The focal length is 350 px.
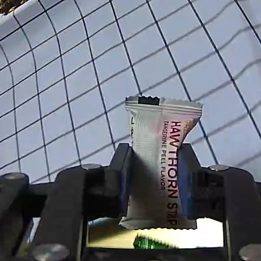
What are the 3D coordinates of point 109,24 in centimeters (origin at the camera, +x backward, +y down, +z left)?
(-37.5, -11.5, 2.4)

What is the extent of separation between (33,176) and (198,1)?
244 mm

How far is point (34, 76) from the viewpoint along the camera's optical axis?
40.9 centimetres

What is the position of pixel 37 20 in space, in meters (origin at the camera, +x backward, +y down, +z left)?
(-0.415, -0.133, 0.118)

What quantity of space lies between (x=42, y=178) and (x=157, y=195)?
0.240 m

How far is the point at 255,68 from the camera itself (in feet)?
0.880

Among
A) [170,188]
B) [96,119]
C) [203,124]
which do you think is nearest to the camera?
[170,188]

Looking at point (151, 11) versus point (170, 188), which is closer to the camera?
point (170, 188)

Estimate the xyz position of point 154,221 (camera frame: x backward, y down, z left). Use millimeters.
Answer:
(-133, 35, -9)

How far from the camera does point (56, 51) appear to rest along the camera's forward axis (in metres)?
0.405

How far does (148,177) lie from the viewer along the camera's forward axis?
0.134m

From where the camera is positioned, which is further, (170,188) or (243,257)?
(170,188)

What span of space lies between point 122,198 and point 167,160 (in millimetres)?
38

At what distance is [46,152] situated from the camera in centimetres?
35.8

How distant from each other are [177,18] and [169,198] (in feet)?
0.797

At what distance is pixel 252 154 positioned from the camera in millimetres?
252

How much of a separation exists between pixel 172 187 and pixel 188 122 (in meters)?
0.026

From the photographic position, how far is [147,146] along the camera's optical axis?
13.4 centimetres

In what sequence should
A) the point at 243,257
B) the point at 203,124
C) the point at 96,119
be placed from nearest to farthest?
1. the point at 243,257
2. the point at 203,124
3. the point at 96,119

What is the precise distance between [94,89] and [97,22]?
0.285 feet

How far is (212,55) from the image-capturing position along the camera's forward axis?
298 mm

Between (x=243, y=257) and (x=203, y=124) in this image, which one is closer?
(x=243, y=257)

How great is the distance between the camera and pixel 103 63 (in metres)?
0.359
